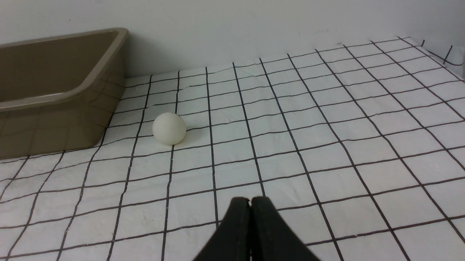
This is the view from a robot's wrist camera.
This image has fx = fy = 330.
How broad is the plain ball?
=> 4.1 cm
